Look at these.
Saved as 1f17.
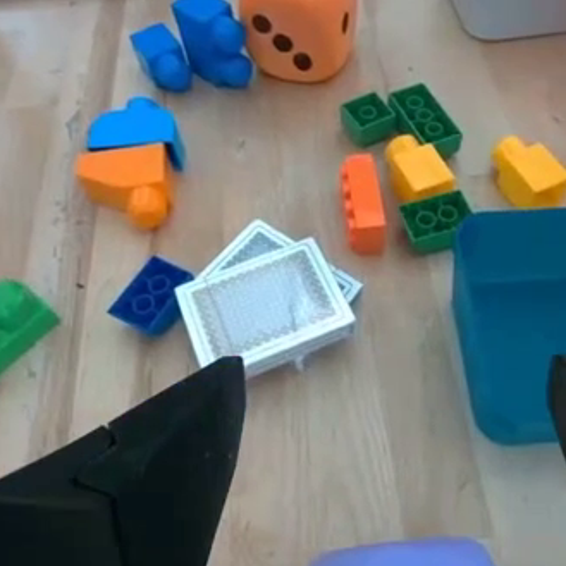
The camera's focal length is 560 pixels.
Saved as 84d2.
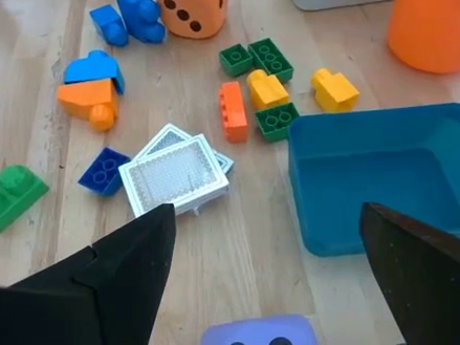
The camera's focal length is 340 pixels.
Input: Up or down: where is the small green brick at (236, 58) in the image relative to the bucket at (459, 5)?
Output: Down.
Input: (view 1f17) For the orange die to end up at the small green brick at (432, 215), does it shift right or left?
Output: Right.
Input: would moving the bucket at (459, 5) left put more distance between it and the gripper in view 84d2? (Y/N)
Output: N.
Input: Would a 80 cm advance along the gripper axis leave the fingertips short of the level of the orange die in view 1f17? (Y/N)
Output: N.
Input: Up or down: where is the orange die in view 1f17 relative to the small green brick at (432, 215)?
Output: Up.
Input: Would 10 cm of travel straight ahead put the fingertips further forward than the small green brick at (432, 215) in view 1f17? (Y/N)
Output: N.
